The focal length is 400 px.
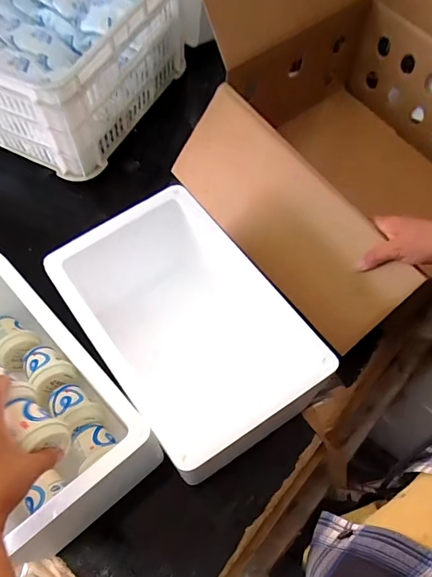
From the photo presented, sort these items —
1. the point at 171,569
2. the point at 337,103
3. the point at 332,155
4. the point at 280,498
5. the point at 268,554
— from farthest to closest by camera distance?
1. the point at 332,155
2. the point at 337,103
3. the point at 268,554
4. the point at 280,498
5. the point at 171,569

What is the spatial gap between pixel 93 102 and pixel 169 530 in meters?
0.700

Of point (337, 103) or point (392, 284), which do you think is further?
point (337, 103)

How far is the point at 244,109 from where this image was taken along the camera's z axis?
70.4 cm

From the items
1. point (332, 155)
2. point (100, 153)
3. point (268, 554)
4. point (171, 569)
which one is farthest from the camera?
point (332, 155)

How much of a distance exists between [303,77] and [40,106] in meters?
0.464

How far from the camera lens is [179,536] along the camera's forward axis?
491mm

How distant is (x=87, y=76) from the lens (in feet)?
2.388

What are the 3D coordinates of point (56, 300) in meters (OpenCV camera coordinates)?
(-0.208, 0.024, 0.523)

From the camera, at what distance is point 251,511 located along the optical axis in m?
0.505

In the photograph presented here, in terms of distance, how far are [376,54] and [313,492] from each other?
0.780 m

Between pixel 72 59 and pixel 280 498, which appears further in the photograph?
pixel 72 59

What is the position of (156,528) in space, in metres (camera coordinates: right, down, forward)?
(-0.083, 0.339, 0.495)

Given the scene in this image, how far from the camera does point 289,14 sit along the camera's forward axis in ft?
3.307

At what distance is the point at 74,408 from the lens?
50.3 cm

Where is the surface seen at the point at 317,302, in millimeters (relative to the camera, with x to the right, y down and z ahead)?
(148, 35, 625)

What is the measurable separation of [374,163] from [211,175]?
461mm

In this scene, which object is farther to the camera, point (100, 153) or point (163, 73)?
point (163, 73)

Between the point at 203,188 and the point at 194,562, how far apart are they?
0.582m

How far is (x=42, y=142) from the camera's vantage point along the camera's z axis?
79.2 centimetres

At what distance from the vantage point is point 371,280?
57.2 cm

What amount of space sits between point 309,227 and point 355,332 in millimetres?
163

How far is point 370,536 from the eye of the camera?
0.243m
